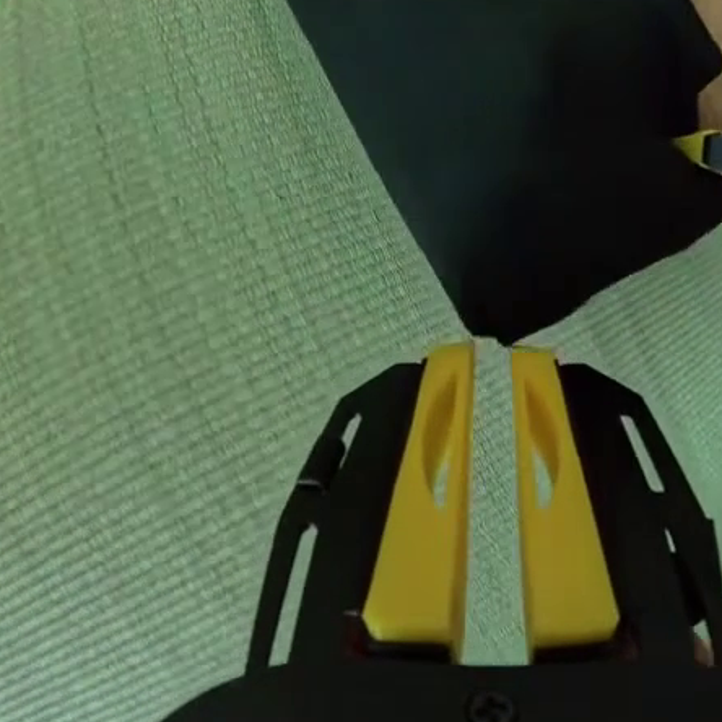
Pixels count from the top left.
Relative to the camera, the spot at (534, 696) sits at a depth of 4.4 centimetres.
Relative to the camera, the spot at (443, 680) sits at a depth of 4.9 centimetres.
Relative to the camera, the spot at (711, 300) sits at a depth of 37.6 centimetres.
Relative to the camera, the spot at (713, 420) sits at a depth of 37.3 centimetres.
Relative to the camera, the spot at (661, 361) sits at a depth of 36.3 centimetres.
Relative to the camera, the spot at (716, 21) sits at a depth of 39.6 centimetres.
